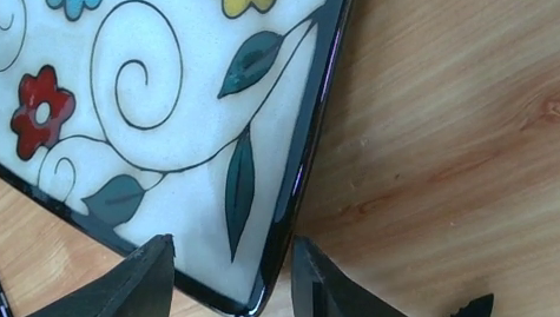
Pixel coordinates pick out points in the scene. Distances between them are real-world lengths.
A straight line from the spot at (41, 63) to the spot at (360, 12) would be 13cm long.
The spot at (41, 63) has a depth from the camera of 20cm.
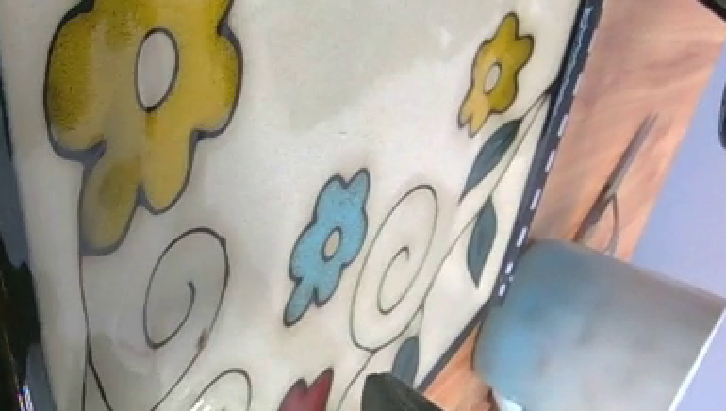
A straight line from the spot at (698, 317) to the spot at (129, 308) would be 32cm long.
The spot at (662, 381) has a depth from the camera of 38cm.
